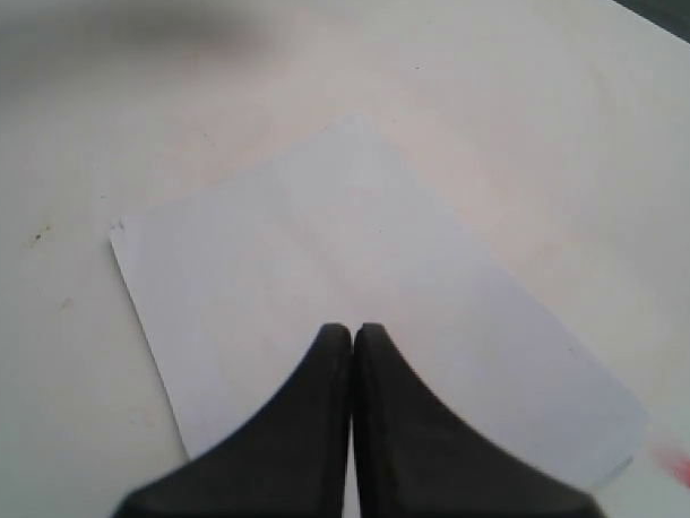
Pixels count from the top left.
The distance between the lens and the surface at (192, 369) is 0.346 m.
The surface at (474, 163) lies at roughly 0.423 m from the camera.
The straight-line distance between the surface at (192, 369) and the surface at (501, 481) is 0.308 m.
The 3D distance between the surface at (182, 412) and the surface at (373, 98) comes to 0.294 m.
Measured from the camera, the farther of the surface at (394, 408) and the surface at (182, 412) is the surface at (182, 412).
The distance between the lens and the surface at (501, 481) is 0.061 m.
